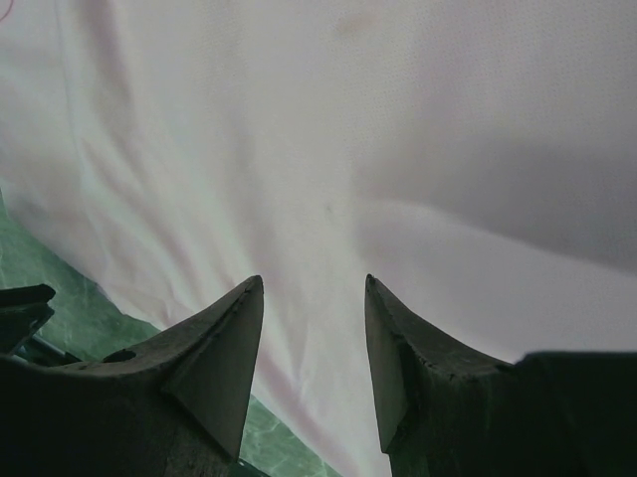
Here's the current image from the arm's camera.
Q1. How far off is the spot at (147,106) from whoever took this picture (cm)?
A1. Roughly 22.9cm

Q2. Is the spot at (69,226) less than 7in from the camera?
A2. No

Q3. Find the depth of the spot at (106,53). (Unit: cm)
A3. Roughly 22.4cm

